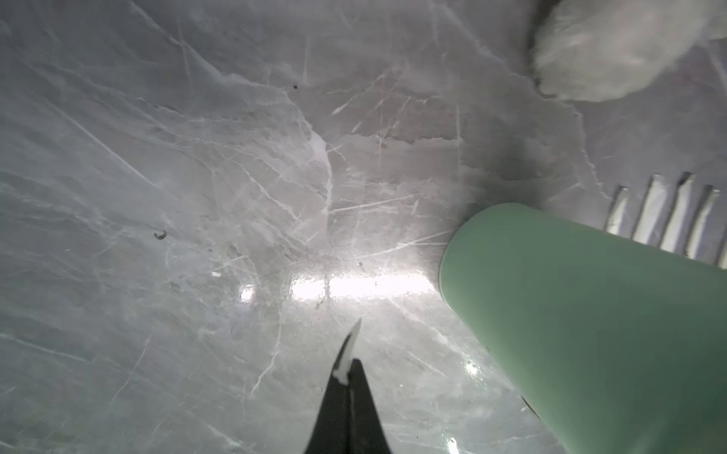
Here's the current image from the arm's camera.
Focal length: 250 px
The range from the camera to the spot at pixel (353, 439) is 6.2 cm.
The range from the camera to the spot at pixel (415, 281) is 21.5 cm.
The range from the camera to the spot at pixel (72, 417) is 20.3 cm.
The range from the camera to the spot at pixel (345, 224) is 19.1 cm.
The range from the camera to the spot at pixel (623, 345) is 9.8 cm.
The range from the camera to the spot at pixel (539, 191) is 20.8 cm.
